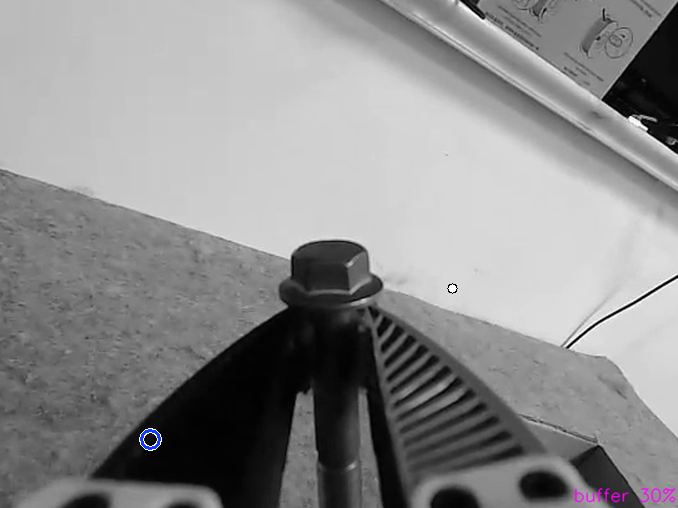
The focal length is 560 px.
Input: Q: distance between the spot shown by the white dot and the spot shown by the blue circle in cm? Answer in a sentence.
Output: Taking depth into account, the spot shown by the white dot and the spot shown by the blue circle are 58.0 cm apart.
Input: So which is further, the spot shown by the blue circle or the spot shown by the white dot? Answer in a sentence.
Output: Of the spot shown by the blue circle and the spot shown by the white dot, the more distant from the viewpoint is the spot shown by the white dot.
